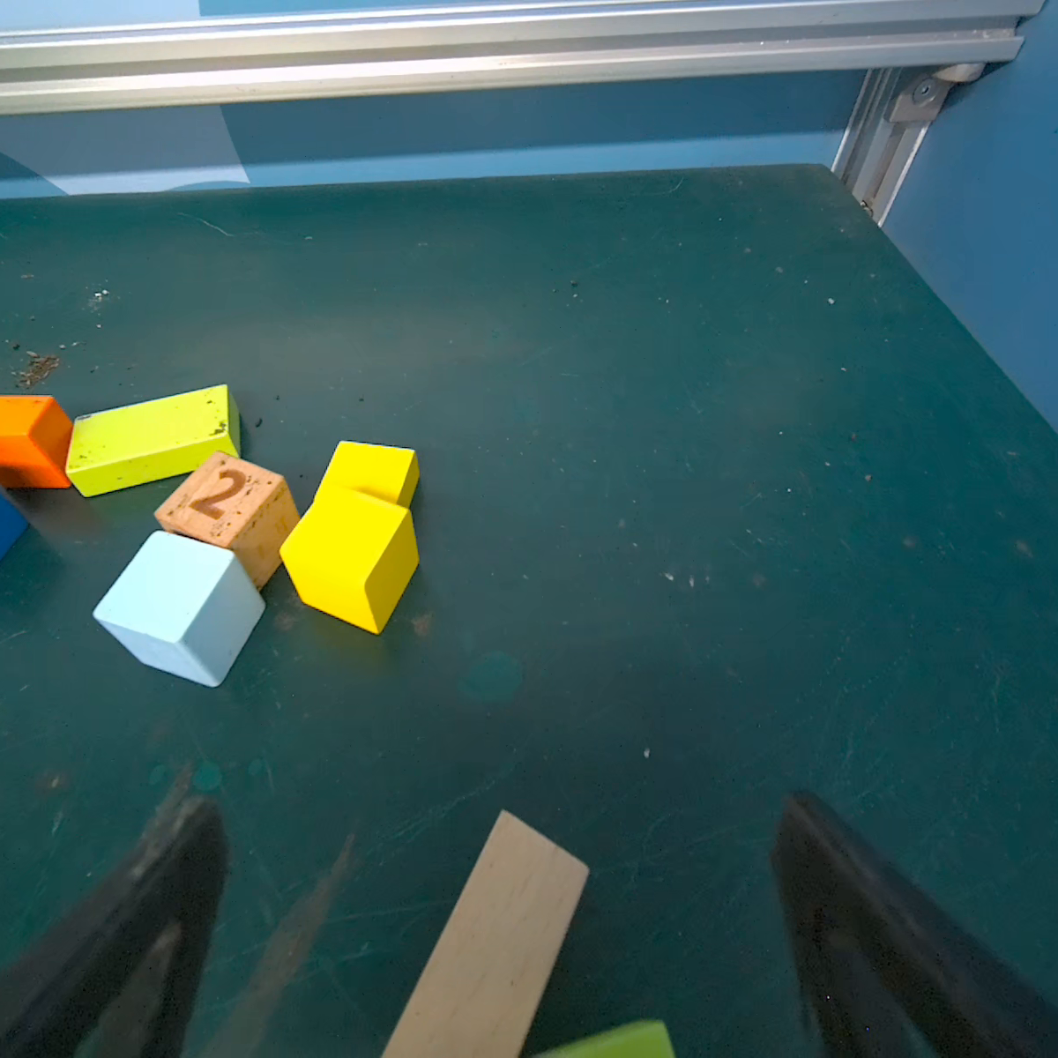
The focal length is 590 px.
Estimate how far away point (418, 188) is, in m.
0.396
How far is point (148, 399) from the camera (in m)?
0.271
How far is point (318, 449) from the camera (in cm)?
25.0
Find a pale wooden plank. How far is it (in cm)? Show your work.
Pixel: (490, 935)
Edges: (442, 933), (546, 984)
Apparent size = sqrt((546 - 442)**2 + (984 - 933)**2) = 116 px
True size ~ 2.5 cm
Depth = focal length * true size / apparent size = 590 * 2.5 / 116 = 12.7 cm
